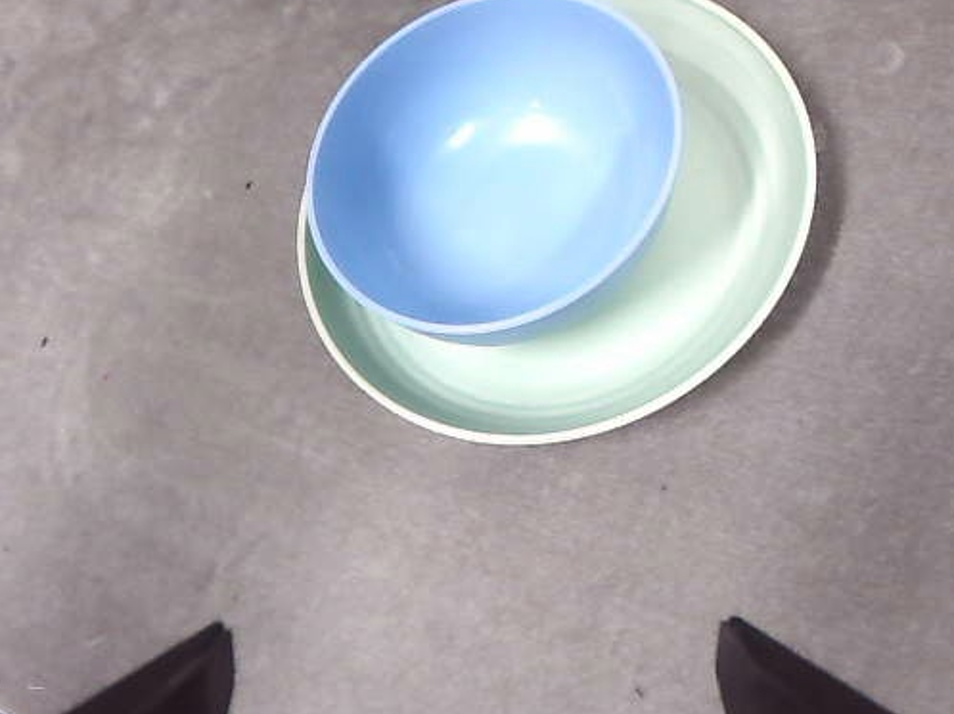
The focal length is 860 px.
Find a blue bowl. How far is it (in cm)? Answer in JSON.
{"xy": [491, 171], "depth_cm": 37.7}
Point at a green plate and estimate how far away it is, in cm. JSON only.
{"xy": [713, 272], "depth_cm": 33.1}
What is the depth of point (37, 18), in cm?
48.5
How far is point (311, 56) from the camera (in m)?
0.422
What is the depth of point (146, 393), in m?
0.389
